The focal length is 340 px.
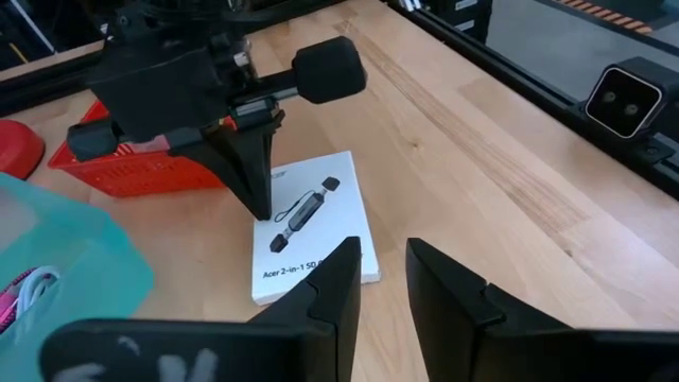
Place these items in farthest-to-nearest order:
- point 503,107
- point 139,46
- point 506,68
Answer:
point 506,68 → point 503,107 → point 139,46

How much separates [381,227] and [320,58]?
0.13 meters

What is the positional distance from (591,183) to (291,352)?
0.30 meters

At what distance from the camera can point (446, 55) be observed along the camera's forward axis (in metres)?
0.41

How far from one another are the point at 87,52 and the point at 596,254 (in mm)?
728

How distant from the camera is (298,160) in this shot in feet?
1.05

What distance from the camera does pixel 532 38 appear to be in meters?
1.80

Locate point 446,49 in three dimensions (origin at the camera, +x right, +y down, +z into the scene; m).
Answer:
(0.126, -0.177, 0.417)

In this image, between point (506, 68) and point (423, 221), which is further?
point (506, 68)

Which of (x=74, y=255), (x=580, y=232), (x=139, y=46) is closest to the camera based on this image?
(x=139, y=46)

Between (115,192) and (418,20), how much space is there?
0.43 metres

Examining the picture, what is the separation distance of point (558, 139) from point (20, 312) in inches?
17.02

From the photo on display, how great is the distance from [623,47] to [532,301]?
2.04 metres

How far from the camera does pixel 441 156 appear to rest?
0.984 ft

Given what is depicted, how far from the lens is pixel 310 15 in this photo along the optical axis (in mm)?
541

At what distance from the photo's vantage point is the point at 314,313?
6.0cm

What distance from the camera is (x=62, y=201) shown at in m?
0.23

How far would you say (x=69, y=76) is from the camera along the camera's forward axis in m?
0.48

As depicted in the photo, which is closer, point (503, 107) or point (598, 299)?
point (598, 299)

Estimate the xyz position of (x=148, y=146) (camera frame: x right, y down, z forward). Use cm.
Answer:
(-15.5, -3.8, 27.1)

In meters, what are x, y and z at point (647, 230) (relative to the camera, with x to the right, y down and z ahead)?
(0.207, 0.025, 0.230)

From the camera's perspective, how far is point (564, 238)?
0.23 metres

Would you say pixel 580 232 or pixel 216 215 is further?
pixel 216 215
